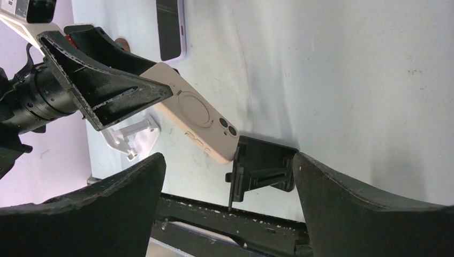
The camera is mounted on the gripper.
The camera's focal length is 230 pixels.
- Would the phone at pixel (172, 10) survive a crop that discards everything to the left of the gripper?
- No.
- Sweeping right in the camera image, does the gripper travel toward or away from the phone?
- Away from.
